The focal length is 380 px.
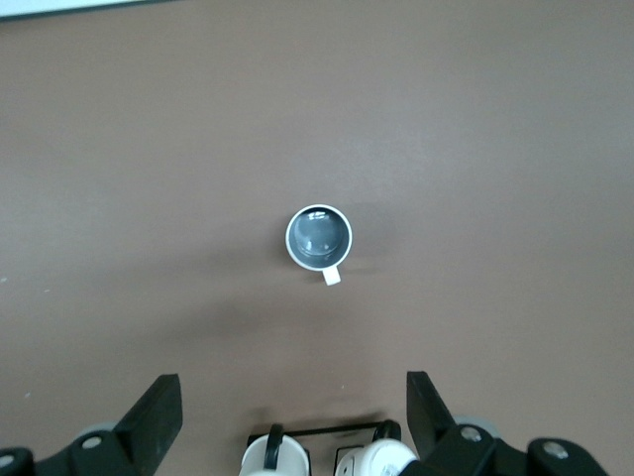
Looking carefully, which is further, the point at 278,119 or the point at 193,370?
the point at 193,370

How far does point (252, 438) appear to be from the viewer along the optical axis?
1.948ft

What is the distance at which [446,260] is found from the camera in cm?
57.6

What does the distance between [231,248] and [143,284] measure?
0.484ft

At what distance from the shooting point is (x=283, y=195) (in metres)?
0.568

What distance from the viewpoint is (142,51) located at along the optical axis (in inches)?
21.58

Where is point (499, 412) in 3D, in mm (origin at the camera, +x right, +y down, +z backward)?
(284, 272, -599)

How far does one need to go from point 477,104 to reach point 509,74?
61 mm

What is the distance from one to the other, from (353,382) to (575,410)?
13.91 inches

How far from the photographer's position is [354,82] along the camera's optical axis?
0.551 m

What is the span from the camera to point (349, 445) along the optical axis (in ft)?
1.976

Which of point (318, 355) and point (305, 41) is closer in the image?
point (305, 41)

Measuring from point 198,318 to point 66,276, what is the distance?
212mm

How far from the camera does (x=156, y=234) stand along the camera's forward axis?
0.575 metres

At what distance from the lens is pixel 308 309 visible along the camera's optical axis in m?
0.585

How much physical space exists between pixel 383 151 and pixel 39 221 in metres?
0.528

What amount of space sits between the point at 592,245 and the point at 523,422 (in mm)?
296

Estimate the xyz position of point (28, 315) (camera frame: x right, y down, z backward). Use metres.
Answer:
(-0.452, 0.118, -0.589)

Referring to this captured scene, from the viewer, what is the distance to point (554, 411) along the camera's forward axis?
59.9 cm

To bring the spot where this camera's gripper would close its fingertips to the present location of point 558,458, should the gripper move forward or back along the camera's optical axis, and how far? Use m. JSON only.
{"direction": "back", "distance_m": 0.072}

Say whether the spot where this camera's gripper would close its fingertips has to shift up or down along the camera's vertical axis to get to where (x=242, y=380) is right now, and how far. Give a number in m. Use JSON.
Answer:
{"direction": "down", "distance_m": 0.160}

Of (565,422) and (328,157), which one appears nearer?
(328,157)

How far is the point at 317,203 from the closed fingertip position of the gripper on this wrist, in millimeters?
421

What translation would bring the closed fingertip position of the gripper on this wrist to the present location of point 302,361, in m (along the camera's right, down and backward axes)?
(-0.015, 0.129, -0.430)

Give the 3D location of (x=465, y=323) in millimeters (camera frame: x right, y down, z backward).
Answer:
(223, 129, -586)
